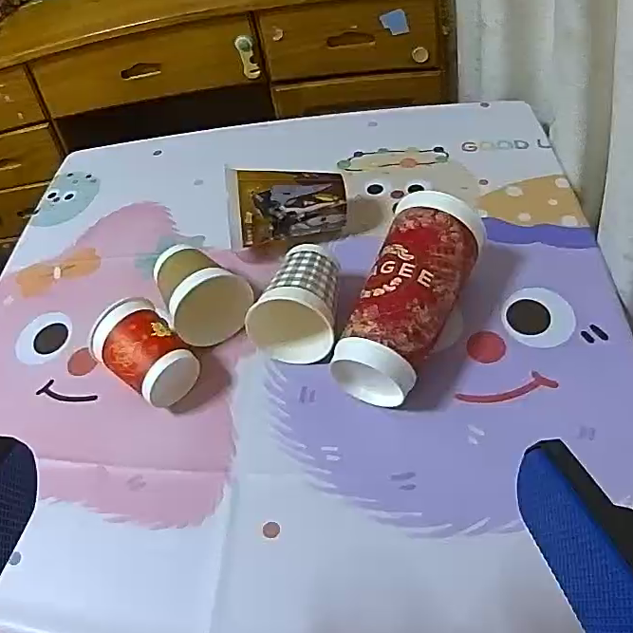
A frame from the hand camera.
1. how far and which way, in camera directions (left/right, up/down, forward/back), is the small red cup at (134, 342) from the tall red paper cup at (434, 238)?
0.251 meters to the left, 0.087 meters down, 0.012 meters forward.
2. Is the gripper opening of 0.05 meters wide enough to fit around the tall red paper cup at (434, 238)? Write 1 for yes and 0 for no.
0
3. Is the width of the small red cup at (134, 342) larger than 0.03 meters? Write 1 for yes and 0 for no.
1
